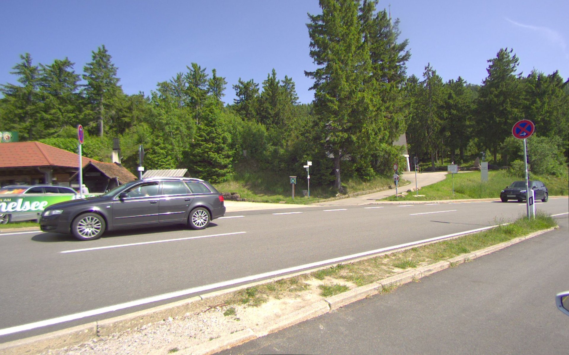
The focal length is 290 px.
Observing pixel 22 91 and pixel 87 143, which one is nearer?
pixel 87 143

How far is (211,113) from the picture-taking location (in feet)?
98.6

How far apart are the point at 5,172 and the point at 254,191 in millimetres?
21350

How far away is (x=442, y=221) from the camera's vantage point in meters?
10.0

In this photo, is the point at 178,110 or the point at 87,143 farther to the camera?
the point at 87,143

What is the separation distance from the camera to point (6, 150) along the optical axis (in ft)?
84.6

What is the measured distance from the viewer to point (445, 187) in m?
29.8

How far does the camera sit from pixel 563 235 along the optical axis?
25.0 feet

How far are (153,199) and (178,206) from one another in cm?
67

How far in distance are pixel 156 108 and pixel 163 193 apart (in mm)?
26314

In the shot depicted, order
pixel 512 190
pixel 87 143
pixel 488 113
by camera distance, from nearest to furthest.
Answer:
pixel 512 190 < pixel 87 143 < pixel 488 113

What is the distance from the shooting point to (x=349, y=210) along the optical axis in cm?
1335

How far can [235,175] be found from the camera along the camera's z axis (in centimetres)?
2974

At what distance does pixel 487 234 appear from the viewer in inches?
282

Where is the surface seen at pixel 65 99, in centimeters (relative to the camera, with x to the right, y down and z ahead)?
(-4073, -1416, 5382)

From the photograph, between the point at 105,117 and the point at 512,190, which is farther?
the point at 105,117

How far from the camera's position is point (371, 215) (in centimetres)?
1140

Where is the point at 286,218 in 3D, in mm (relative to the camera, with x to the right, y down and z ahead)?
(4, 1360, 10536)

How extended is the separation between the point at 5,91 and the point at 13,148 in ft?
123

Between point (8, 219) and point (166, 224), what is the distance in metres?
5.33

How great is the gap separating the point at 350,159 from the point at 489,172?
22.9 metres

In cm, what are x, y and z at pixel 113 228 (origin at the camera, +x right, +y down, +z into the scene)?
(-420, 114, 706)

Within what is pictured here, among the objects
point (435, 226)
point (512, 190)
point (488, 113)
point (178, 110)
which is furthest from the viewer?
point (488, 113)
